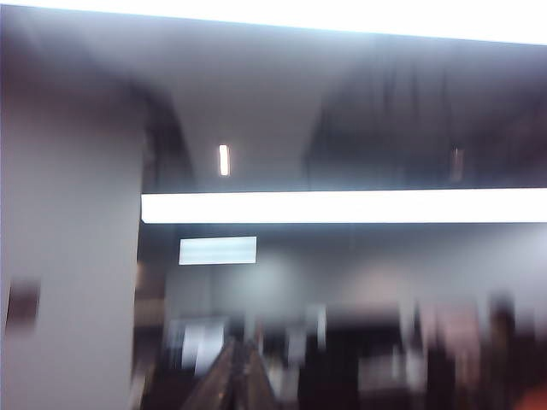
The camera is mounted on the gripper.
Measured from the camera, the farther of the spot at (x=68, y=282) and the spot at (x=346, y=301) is the spot at (x=346, y=301).
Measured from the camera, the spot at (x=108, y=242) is 1.93 m away.
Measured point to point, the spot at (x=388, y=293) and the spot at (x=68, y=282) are 2.01 m apart.
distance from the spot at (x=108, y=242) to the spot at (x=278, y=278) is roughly 1.39 m
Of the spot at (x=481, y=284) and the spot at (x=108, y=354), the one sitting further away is the spot at (x=481, y=284).
